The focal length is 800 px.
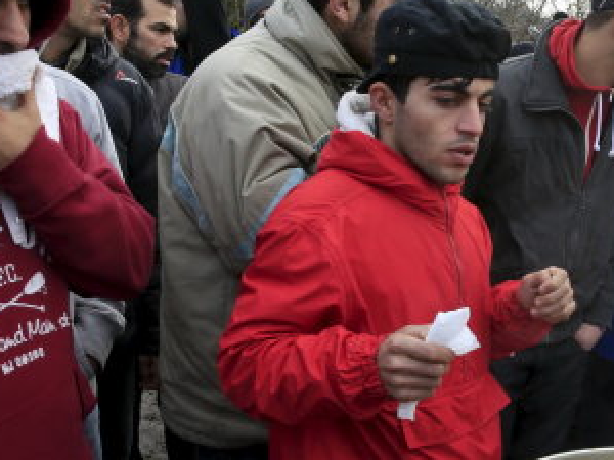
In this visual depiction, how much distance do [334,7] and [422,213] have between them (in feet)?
2.96

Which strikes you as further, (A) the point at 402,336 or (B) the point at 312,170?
(B) the point at 312,170

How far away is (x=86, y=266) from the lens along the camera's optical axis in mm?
1849

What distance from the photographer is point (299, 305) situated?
5.78 feet

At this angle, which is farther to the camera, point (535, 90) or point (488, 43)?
point (535, 90)

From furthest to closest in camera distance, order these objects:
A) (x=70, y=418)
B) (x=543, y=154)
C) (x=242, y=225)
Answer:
1. (x=543, y=154)
2. (x=242, y=225)
3. (x=70, y=418)

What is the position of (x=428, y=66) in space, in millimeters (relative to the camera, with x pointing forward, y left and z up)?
(1957, -300, 397)

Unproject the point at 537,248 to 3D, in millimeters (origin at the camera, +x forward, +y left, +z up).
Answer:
(2992, -886, -69)

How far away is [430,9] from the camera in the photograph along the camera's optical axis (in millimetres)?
1980

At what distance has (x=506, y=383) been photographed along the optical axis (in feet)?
10.00

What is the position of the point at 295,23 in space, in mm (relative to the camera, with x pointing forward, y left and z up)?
(2539, 25, 630)

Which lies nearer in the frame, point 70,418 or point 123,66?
point 70,418

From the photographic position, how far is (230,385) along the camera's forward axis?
179 cm

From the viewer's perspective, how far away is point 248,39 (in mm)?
2565

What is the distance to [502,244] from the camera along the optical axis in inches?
120

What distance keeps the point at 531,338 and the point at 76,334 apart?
48.2 inches

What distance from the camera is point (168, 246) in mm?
2516

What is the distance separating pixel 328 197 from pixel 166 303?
0.88 metres

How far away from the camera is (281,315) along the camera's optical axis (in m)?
1.77

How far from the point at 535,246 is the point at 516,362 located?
46cm

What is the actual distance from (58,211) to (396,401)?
0.81 m

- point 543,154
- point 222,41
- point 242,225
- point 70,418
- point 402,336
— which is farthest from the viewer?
point 222,41

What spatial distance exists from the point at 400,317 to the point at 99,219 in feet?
2.30
